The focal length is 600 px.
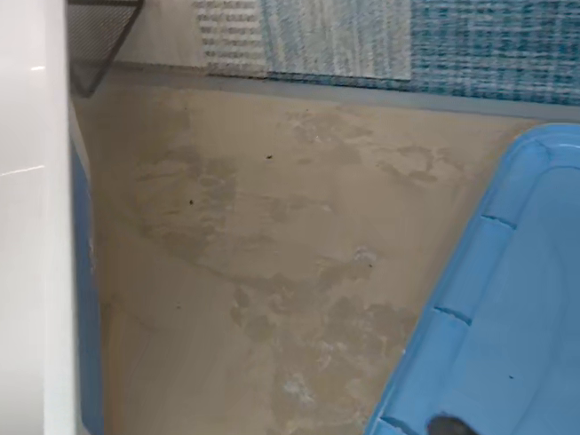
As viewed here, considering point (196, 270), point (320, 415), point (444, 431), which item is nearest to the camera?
point (444, 431)

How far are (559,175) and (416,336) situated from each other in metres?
0.16

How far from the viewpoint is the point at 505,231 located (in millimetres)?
453

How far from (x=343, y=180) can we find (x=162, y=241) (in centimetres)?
15.0

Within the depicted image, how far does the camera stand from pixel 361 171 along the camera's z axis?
50.5 cm

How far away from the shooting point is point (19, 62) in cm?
39.5

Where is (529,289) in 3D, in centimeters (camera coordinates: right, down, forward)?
(13.7, 3.6, 42.8)

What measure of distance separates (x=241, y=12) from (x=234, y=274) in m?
0.24

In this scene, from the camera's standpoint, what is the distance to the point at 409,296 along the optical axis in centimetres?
44.0

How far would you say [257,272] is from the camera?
1.508ft

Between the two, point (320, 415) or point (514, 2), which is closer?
point (320, 415)

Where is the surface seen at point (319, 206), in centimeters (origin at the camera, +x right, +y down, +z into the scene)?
(1.7, -1.0, 49.0)

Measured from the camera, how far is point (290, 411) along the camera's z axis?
0.40 m

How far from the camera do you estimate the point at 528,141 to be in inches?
19.14

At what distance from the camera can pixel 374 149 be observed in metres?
0.52

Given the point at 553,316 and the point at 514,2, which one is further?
the point at 514,2

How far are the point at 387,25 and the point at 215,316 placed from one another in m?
0.27

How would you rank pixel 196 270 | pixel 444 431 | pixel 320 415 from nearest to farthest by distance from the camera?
pixel 444 431, pixel 320 415, pixel 196 270

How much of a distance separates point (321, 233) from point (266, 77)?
20.3cm

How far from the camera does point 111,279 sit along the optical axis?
46.9cm

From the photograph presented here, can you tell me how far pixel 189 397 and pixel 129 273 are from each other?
0.11m

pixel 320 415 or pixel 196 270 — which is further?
pixel 196 270

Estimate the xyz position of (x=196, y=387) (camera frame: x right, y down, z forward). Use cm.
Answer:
(-6.5, 10.3, 41.2)
